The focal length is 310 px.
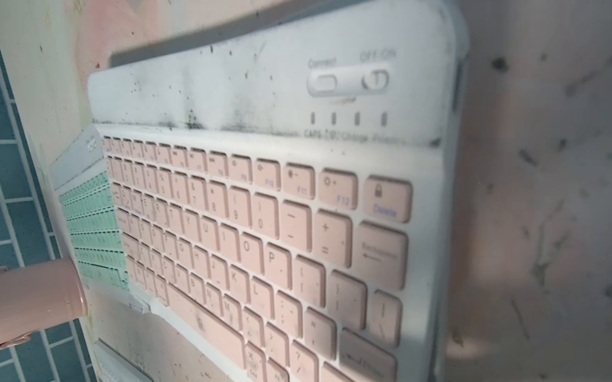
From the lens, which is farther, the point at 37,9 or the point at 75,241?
the point at 75,241

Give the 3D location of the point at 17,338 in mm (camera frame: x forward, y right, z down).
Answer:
(449, -388, 189)

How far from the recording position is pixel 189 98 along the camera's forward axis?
0.144 m

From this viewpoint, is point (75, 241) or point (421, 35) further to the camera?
point (75, 241)

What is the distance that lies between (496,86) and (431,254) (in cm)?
3.8

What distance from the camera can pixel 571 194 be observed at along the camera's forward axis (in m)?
0.060

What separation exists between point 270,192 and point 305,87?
3.5cm

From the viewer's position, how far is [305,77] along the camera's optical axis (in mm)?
93

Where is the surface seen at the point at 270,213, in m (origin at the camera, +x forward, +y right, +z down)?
(0.112, -0.012, 0.008)

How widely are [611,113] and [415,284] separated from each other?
0.050 m

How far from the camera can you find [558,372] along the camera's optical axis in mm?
64

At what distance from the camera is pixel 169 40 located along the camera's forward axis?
0.171 metres

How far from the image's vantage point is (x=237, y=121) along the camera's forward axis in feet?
0.395

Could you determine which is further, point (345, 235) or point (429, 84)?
point (345, 235)

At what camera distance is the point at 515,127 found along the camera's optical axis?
2.61 inches

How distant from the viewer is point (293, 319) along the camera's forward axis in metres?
0.112

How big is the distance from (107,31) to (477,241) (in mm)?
251

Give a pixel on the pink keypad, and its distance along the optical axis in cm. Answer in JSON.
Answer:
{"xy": [257, 242], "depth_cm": 12.1}
